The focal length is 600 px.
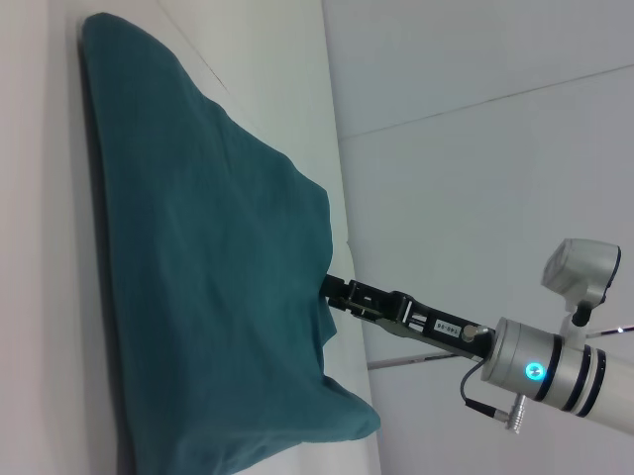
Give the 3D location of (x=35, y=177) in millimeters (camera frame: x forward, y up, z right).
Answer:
(268, 28, -121)

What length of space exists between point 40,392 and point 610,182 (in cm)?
79.6

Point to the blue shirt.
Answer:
(199, 278)

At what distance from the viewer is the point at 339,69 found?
1.052 meters

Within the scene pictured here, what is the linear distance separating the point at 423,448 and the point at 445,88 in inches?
21.54

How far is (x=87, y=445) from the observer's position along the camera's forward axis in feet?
0.874

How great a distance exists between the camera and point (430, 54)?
0.992 metres

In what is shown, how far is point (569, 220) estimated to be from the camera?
0.834 metres

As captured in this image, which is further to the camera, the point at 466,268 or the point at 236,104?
the point at 466,268

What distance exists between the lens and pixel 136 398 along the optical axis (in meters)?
0.295

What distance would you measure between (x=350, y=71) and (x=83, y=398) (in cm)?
87.1

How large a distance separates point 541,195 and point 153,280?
69.1 cm

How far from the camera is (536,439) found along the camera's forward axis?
0.770 m

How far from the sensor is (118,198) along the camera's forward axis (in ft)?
1.022

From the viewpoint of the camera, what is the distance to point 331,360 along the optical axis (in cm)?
68.6

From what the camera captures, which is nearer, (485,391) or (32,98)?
(32,98)

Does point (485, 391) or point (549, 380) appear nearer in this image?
point (549, 380)

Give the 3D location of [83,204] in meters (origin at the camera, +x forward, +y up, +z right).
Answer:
(0.299, 0.018, -0.111)
